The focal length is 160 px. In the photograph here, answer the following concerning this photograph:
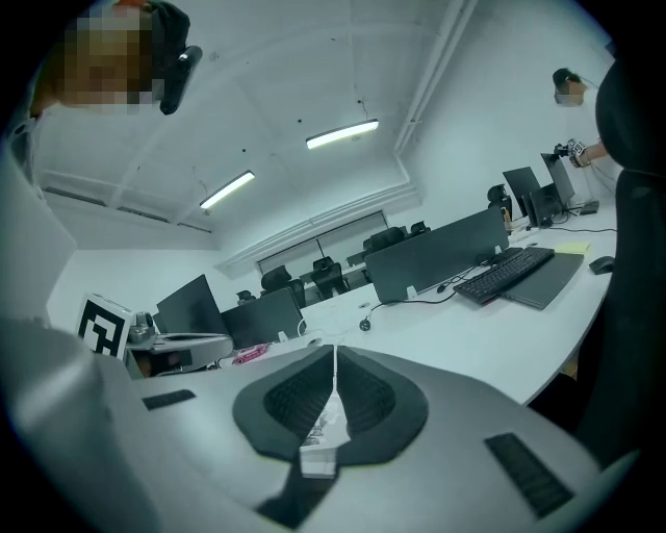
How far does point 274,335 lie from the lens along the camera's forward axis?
0.739 meters

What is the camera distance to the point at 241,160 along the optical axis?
2375mm

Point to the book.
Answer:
(325, 426)

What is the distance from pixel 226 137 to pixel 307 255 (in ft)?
9.977

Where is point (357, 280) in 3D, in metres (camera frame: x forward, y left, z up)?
(3.402, -0.500, -0.277)

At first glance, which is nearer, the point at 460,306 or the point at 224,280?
the point at 460,306

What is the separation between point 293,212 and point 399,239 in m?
2.796

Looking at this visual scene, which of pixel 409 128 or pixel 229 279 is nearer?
pixel 409 128

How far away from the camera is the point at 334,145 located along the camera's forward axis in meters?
2.843

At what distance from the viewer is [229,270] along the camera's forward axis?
3.931 m

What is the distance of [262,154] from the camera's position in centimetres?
245.6

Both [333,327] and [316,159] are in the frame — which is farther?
[316,159]

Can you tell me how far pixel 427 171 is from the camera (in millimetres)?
2765

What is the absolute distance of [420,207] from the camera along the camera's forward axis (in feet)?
11.640

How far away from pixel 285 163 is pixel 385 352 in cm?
371.6

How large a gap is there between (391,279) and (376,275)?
0.237 ft

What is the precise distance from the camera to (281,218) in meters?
3.571

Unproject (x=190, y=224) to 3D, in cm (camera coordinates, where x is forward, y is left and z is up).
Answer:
(313.6, 368.7, 112.0)
